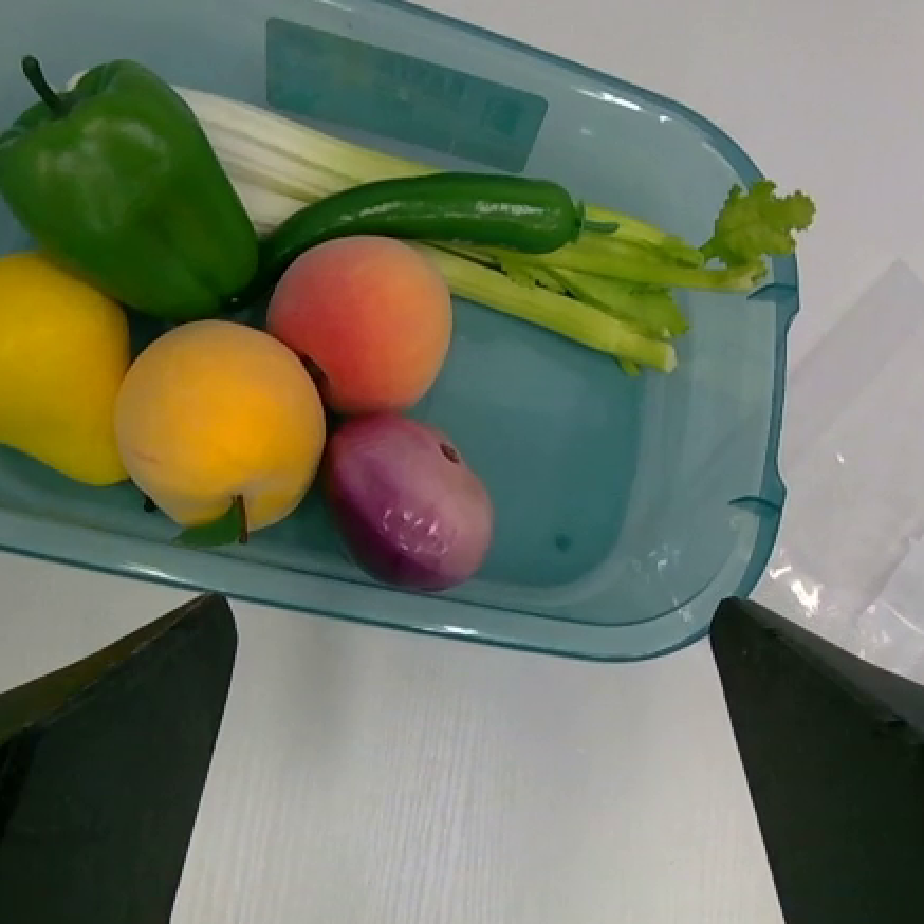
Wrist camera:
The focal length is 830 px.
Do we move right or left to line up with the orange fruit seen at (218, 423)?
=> left
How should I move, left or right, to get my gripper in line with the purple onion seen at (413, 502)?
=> Left for the purple onion seen at (413, 502).
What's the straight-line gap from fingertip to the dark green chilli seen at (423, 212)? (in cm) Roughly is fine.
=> I'd put it at 25 cm.
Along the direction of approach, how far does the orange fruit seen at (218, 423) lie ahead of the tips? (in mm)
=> Close to 129 mm.
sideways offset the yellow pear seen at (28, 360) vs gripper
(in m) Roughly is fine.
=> 0.16 m to the left, roughly.
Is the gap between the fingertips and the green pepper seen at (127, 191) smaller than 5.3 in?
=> No.
